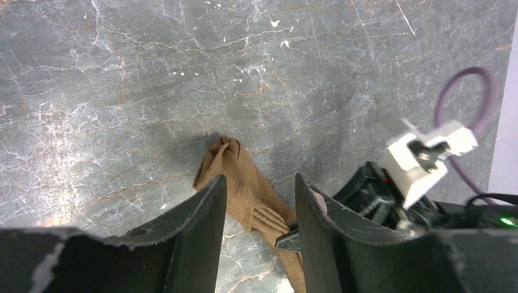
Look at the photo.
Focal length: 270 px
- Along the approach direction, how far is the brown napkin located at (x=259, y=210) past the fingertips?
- 4.2 centimeters or so.
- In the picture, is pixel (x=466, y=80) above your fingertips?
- Yes.
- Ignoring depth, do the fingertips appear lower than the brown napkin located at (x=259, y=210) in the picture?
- No.
